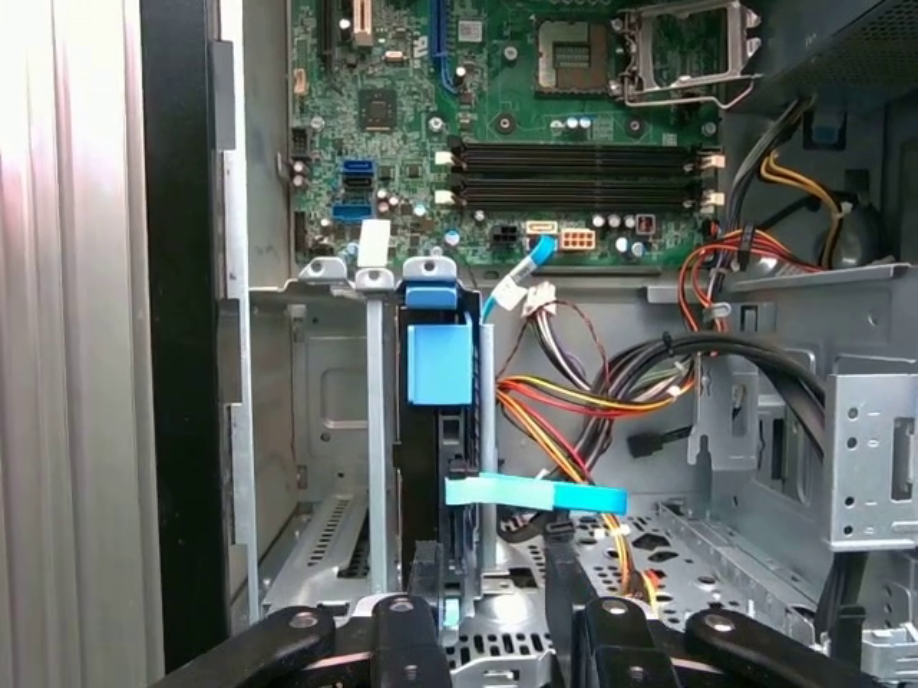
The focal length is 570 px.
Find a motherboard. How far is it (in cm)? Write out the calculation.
Location: (476, 125)
Edges: (291, 131), (717, 135)
Apparent size = sqrt((717 - 291)^2 + (135 - 131)^2) = 426 px
True size: about 23.9 cm
Depth = focal length * true size / apparent size = 570 * 23.9 / 426 = 32.0 cm
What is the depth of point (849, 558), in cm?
20.7
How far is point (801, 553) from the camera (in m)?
0.26
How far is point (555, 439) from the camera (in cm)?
27.2
